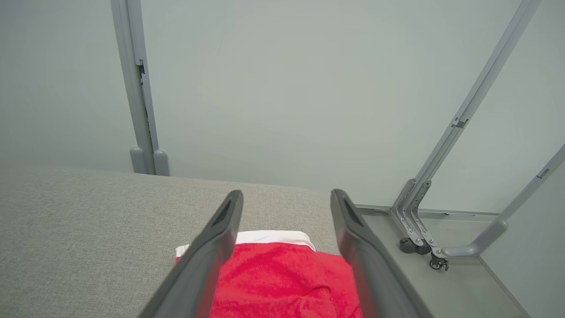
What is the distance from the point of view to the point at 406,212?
0.929 metres

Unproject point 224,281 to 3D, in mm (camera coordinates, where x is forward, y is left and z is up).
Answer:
(206, 54, -115)

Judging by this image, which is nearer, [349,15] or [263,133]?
[349,15]

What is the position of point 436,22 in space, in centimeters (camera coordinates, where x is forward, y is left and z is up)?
(55.0, -40.3, 35.6)

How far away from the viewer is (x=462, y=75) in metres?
0.634

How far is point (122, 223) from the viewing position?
289 millimetres

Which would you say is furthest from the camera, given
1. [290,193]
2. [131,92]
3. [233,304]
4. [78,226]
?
[131,92]

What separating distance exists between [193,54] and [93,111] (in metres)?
0.338

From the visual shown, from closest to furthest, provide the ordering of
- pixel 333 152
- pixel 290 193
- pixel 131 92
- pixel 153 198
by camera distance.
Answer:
pixel 153 198
pixel 290 193
pixel 131 92
pixel 333 152

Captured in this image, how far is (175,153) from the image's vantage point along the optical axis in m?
0.695

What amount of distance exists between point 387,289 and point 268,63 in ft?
1.934

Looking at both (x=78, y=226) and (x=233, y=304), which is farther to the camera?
(x=78, y=226)

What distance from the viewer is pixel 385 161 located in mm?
789

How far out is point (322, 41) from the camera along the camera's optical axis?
55.3cm

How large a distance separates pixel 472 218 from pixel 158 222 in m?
1.319

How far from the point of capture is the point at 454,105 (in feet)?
2.249

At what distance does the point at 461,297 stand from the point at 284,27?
94.9 cm

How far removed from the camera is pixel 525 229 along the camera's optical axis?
607mm

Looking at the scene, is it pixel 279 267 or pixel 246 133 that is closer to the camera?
pixel 279 267

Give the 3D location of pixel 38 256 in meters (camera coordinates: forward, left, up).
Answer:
(0.225, 0.267, -0.107)

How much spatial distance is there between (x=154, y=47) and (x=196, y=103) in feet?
0.534

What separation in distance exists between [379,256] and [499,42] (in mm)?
866

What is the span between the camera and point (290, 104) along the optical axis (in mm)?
636
